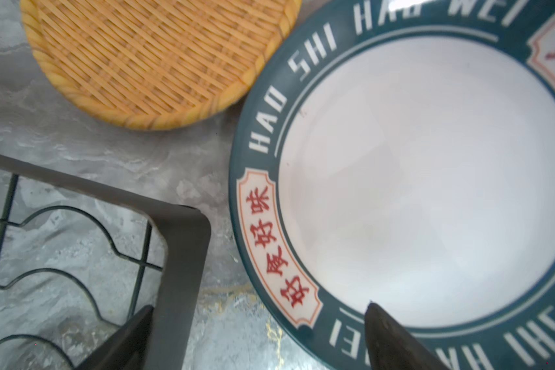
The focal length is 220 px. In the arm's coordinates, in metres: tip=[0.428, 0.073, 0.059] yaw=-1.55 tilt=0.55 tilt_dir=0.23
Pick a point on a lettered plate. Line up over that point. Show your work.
Lettered plate: at (408, 181)
Where the gripper would land: (262, 294)
Error right in the picture: about 0.086 m
Error up in the picture: about 0.059 m
Picture right, in the arm's axes = (cos(yaw), sin(yaw)) = (cos(-1.55), sin(-1.55)) = (0.021, -1.000)
Picture up, in the arm's axes = (-sin(yaw), cos(yaw)) = (1.000, 0.021)
Move = error right * picture right + error up * picture up = 0.086 * (0.021, -1.000) + 0.059 * (1.000, 0.021) = (0.061, -0.085) m
New position = tip + move = (0.428, 0.073) + (0.061, -0.085) = (0.489, -0.012) m
Distance to move = sqrt(0.061^2 + (-0.085)^2) = 0.105 m
Already lined up (within 0.02 m)? 0.105 >= 0.02, so no
